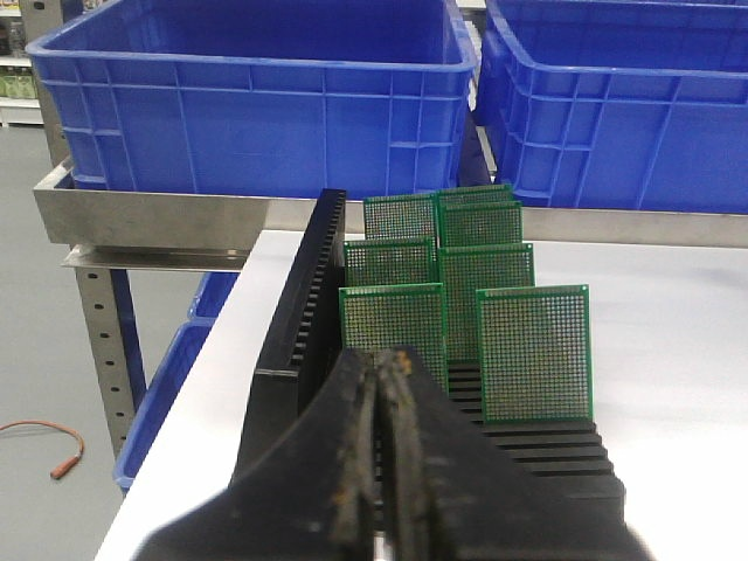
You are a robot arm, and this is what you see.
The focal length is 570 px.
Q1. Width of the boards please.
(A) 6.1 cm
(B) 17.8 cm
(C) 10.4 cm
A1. A

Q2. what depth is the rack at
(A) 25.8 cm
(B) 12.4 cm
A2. A

